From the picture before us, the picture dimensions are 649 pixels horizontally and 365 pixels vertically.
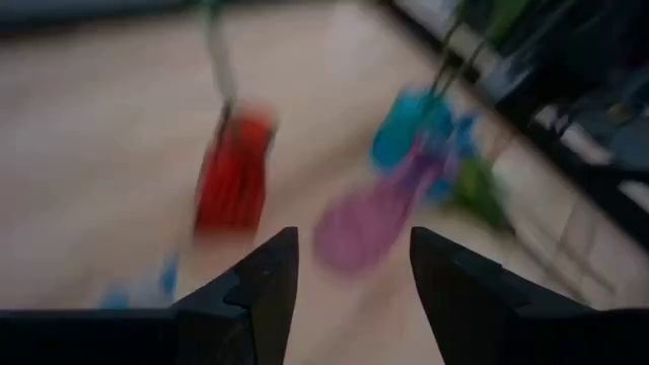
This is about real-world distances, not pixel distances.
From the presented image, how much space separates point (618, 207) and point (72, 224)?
0.716 meters

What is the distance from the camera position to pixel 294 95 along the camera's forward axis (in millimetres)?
401

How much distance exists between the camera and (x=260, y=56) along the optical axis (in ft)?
1.368

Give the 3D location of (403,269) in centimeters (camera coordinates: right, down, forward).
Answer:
(7.7, 8.4, 32.9)

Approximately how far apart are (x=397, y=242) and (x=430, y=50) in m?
0.417

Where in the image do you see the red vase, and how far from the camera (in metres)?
(235,173), 0.227 metres

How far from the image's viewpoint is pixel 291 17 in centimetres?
49.1

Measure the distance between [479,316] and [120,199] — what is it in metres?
0.280

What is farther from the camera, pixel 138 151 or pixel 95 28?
pixel 95 28

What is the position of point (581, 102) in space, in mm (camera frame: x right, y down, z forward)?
(395, -128, 503)

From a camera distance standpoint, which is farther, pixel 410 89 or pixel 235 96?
pixel 410 89

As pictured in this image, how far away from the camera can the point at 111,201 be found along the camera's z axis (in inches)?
10.22

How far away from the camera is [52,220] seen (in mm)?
238

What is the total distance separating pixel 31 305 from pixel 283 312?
22.2 cm

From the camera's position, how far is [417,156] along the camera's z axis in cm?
20.8

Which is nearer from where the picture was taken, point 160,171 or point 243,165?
point 243,165

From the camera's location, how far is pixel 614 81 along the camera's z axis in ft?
1.504

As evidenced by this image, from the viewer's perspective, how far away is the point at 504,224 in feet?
1.317
